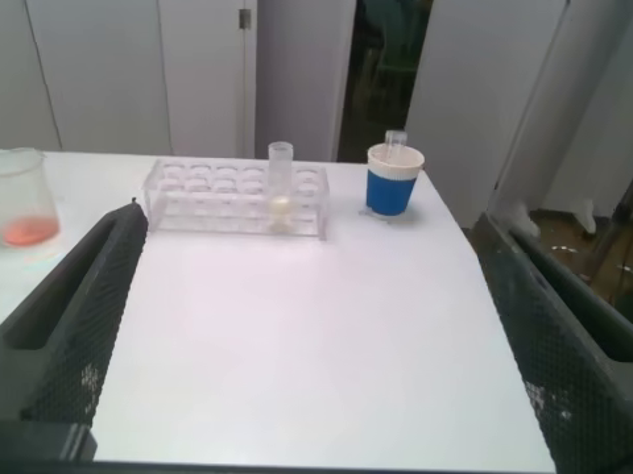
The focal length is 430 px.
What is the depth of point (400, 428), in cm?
36.4
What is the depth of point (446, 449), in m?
0.351
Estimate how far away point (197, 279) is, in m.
0.505
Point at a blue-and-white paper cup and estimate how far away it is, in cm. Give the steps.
Pixel: (392, 175)
Edge pixels: (368, 179), (416, 180)
Span in pixels = sqrt((416 - 368)**2 + (180 - 179)**2) = 48 px
Real span ~ 6.4 cm
Depth = focal length * real span / span in pixels = 430 * 6.4 / 48 = 57.3 cm
